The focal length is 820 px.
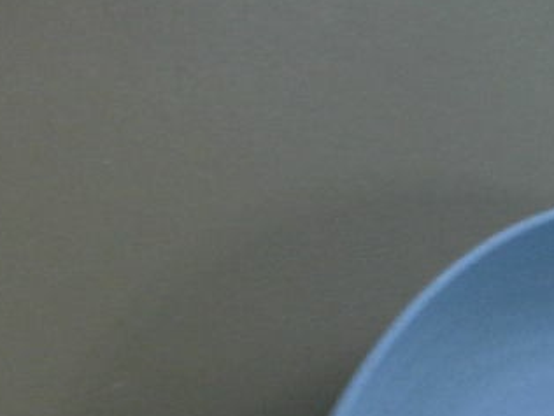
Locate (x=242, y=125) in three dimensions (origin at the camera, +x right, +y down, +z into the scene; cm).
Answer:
(-1.0, -2.3, 23.1)

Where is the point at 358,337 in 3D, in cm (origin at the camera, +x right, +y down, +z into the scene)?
(2.3, 3.7, 23.2)

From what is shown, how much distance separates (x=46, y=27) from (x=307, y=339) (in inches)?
4.28

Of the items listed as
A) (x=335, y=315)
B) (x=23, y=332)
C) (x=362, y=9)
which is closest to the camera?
(x=23, y=332)

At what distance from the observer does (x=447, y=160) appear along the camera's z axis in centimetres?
25.7

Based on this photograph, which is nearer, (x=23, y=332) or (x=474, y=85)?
(x=23, y=332)

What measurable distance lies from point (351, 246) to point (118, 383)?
7.9cm

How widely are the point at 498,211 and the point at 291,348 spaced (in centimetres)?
8.3

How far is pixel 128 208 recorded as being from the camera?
0.697 ft

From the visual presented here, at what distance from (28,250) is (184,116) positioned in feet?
0.186

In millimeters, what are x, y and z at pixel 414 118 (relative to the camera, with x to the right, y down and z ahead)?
(41, -27, 256)

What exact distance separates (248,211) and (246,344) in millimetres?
37

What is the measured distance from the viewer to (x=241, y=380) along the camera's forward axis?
215 millimetres

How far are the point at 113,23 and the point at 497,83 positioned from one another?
0.407 feet

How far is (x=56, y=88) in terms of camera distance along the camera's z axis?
21.1cm

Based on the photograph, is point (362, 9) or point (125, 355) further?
point (362, 9)

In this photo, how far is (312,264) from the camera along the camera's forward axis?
9.10 inches

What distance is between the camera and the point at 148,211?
0.214 metres

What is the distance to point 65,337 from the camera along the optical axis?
198mm

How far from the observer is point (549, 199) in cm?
27.1

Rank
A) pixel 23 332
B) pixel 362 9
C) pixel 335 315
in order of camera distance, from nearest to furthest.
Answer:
pixel 23 332 < pixel 335 315 < pixel 362 9

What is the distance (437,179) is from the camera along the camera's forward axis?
10.02 inches

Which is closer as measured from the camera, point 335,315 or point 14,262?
point 14,262
